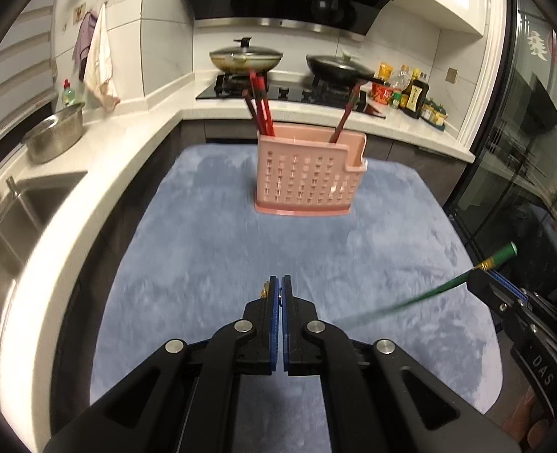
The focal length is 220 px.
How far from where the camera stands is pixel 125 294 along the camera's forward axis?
26.7 cm

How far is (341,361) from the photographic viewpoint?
6.1 cm

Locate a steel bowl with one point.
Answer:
[54,137]

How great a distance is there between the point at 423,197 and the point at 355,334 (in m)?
0.431

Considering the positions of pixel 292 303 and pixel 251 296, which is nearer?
pixel 292 303

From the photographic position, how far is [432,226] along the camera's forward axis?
431 mm

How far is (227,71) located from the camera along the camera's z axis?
0.750m

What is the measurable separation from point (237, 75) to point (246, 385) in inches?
41.94

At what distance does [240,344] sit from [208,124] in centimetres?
77.1

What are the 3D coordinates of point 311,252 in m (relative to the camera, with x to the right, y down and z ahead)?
(0.054, 0.042, 0.357)

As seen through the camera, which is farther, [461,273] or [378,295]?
[461,273]

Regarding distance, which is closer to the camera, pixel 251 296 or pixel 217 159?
pixel 251 296

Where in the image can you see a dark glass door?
(516, 162)

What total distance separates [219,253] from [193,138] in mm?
574

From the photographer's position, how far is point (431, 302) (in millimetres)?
301

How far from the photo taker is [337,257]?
35.4 centimetres

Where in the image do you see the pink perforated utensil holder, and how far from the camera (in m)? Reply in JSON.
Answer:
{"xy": [309, 177], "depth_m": 0.351}

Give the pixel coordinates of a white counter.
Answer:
(80, 191)

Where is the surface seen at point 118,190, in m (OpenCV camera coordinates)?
(-0.320, -0.070, 0.361)

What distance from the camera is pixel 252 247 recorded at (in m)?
0.352

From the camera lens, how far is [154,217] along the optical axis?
0.373m

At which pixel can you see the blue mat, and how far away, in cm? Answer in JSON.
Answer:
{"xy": [214, 257], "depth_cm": 33.2}
